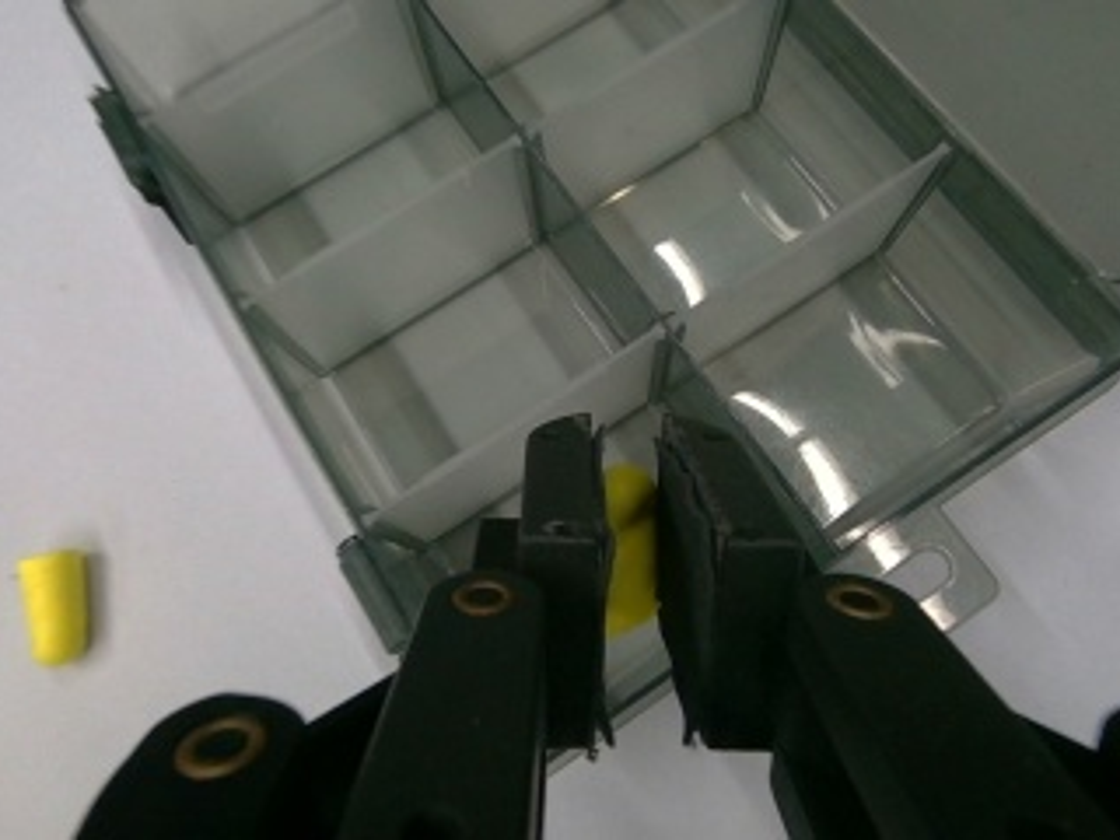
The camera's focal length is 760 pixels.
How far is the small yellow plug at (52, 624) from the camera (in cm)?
16.0
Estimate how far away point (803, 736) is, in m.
0.066
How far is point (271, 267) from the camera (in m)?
0.191
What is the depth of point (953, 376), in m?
0.169
